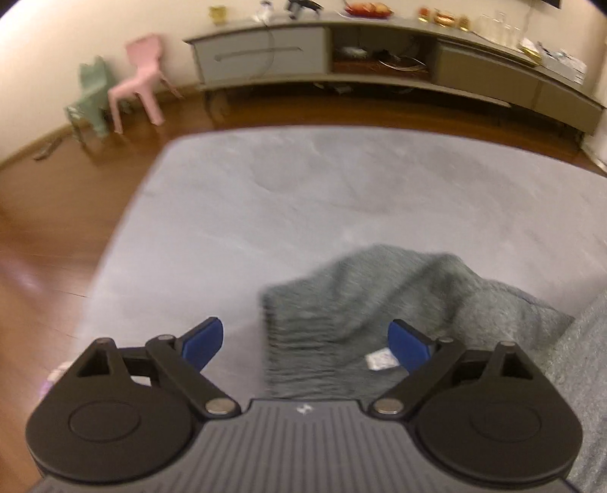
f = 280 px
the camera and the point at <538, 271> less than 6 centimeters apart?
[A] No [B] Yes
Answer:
[A] No
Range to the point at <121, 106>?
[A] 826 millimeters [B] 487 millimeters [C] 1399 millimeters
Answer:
[C] 1399 millimeters
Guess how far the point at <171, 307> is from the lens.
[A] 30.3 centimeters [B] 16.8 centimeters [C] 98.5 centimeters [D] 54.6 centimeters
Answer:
[B] 16.8 centimeters
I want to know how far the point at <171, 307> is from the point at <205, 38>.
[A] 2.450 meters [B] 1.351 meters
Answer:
[B] 1.351 meters
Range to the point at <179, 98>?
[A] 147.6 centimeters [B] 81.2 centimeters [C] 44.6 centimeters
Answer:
[A] 147.6 centimeters
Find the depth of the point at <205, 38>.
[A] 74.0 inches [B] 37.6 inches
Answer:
[B] 37.6 inches
